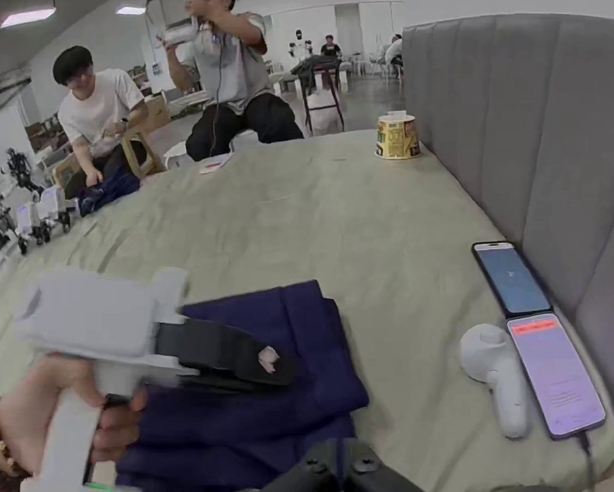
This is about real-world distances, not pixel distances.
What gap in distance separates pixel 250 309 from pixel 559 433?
37.1 centimetres

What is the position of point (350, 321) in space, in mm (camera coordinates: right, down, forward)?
(55, 95, 384)

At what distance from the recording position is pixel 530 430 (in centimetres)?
21.2

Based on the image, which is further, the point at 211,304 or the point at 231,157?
the point at 231,157

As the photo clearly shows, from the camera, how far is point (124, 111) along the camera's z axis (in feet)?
4.853

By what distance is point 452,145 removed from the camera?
650 mm

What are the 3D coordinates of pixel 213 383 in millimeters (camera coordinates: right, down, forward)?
(-71, 98, 206)

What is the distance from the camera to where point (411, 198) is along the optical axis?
624mm

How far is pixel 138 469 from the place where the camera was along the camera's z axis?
0.219m

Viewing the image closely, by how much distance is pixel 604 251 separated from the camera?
0.226 metres

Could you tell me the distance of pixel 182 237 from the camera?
2.183 ft

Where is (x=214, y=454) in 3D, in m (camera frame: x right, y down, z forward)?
(-0.091, 0.185, 0.233)

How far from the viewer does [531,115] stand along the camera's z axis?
32.9 centimetres

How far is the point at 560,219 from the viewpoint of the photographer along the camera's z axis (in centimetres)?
30.3

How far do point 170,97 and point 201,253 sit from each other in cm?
792.9

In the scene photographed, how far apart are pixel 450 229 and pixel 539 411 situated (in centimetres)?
34.9

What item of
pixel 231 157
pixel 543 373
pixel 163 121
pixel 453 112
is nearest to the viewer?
pixel 543 373

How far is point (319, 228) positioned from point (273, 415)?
385 mm

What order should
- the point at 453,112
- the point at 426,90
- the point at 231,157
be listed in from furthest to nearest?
the point at 231,157 → the point at 426,90 → the point at 453,112

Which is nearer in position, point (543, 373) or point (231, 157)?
point (543, 373)

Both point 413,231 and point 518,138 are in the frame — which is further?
point 413,231

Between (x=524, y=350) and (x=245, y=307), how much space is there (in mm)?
337

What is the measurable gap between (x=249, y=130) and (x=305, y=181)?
2.945 feet
